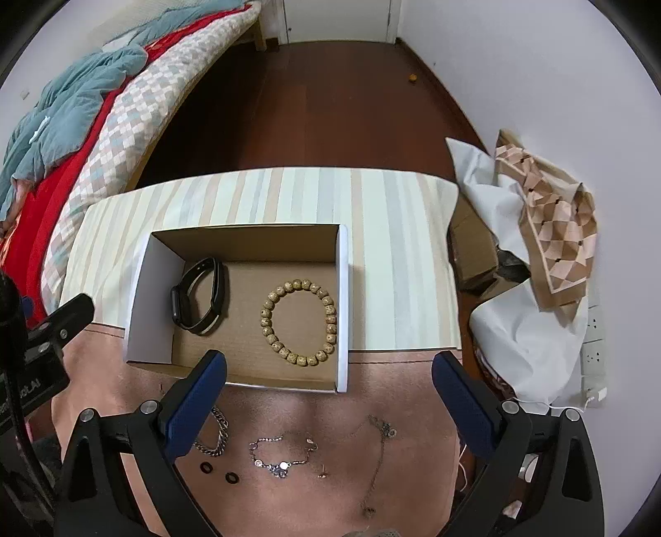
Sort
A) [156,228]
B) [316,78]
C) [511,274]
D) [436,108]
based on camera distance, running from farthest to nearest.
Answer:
[316,78] → [436,108] → [511,274] → [156,228]

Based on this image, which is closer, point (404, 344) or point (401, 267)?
point (404, 344)

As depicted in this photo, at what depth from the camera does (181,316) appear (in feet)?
0.679

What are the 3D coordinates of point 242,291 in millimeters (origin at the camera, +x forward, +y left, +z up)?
(245, 86, -10)

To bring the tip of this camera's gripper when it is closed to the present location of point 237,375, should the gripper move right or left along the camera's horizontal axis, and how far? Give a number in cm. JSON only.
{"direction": "left", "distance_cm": 8.6}

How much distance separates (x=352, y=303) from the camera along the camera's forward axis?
24.2cm

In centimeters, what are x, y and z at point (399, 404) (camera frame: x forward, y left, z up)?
(21.1, -6.6, -11.4)

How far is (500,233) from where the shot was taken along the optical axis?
20.92 inches

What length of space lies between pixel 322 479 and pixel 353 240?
0.244 metres

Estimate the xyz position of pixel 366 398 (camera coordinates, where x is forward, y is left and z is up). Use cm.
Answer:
(21.4, -3.5, -10.7)

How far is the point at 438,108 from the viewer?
3.308 ft

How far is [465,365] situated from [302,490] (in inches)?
24.07

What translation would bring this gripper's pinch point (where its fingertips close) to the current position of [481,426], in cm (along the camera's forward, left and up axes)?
(-6.9, -4.8, -1.0)

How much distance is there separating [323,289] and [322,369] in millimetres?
74

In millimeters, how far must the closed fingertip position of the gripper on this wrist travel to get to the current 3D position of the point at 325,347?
95

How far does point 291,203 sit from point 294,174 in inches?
1.82

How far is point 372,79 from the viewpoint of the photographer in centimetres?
109.2

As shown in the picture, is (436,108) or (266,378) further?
(436,108)

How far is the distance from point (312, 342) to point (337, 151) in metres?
0.855

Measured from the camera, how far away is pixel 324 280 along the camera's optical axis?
9.66 inches

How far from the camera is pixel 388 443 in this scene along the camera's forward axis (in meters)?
0.199

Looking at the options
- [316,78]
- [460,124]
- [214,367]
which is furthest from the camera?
[316,78]

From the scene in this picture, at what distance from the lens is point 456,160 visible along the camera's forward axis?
65.7cm

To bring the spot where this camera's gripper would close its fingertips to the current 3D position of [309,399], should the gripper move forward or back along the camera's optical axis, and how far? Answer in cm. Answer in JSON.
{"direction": "forward", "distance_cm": 8.5}

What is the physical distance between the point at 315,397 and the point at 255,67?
185.6 cm

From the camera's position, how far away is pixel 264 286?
0.246 metres

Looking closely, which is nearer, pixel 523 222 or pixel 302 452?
pixel 302 452
